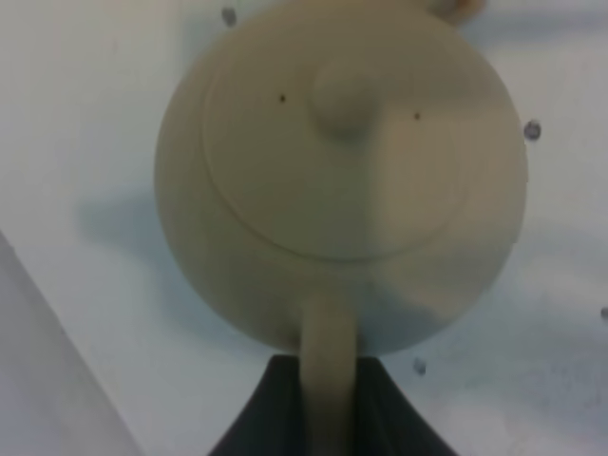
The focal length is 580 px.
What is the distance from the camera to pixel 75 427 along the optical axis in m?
0.33

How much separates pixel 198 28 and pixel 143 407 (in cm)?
20.7

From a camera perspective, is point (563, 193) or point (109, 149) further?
point (109, 149)

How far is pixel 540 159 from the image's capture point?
0.20m

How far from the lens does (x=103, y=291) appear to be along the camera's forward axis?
30.4cm

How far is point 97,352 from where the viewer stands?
31.9cm

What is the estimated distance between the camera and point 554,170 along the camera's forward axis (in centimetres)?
20.5

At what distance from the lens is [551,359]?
9.24 inches

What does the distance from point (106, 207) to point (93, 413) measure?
12.2 centimetres

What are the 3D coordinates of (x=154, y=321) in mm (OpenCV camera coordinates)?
(-78, 50, 302)

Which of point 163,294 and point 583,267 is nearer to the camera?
point 583,267

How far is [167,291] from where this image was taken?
29.2 centimetres

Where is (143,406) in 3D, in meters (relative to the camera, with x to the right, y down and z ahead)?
(-0.089, 0.100, 0.323)

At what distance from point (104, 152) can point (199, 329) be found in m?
0.10

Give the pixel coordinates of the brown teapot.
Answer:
(342, 180)

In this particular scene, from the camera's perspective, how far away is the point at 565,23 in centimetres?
18.5

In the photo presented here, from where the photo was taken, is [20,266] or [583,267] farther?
[20,266]

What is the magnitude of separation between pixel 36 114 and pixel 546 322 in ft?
0.80
